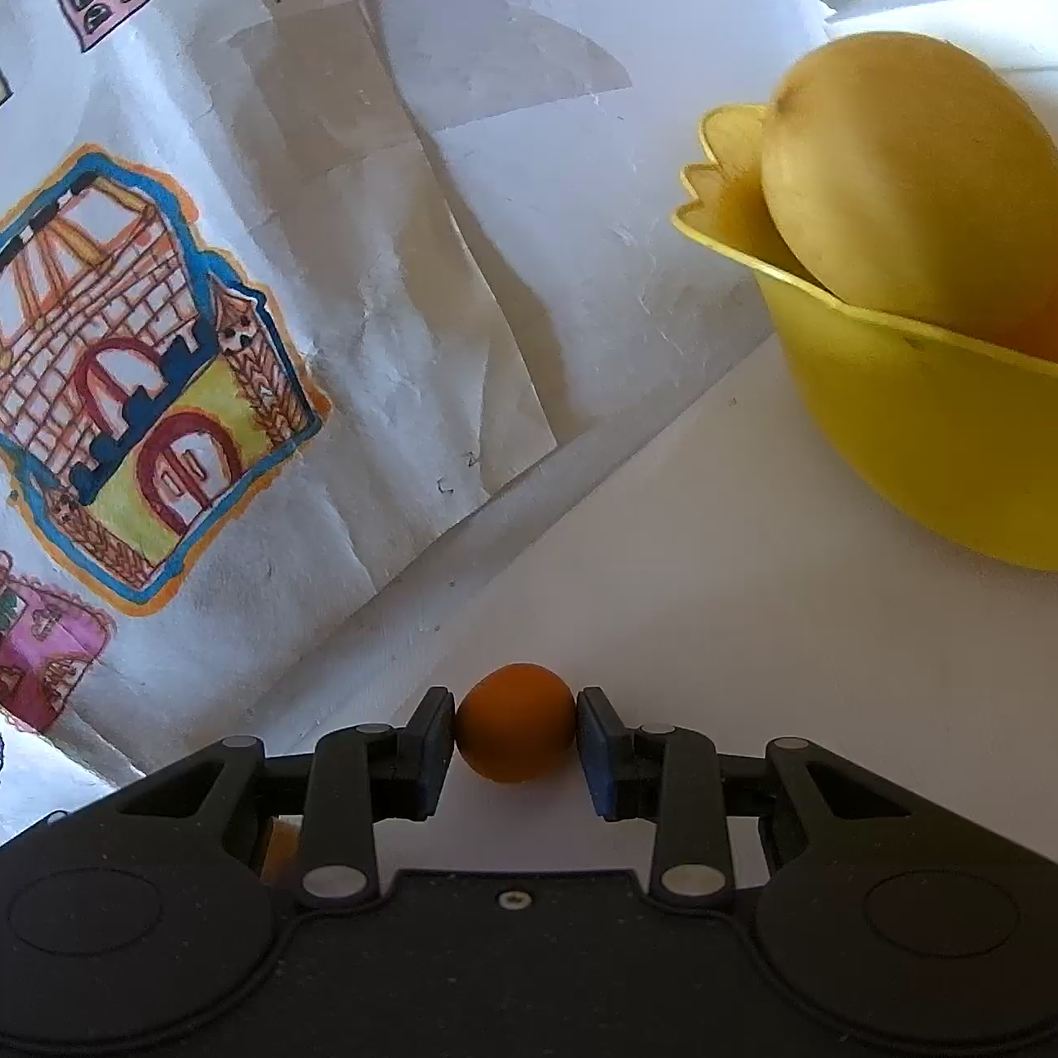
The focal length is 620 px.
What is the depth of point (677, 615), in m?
0.177
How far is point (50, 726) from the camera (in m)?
0.137
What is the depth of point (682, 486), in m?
0.204
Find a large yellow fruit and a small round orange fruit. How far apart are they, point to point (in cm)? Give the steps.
Large yellow fruit: at (915, 184), depth ≈ 5.9 cm
Small round orange fruit: at (515, 727), depth ≈ 13.8 cm
Difference in the image plane ≈ 10.6 cm
Depth difference = 13.8 - 5.9 = 7.9 cm
Distance = √(difference in the image plane² + depth difference²) = √(10.6² + 7.9²) = 13.2 cm
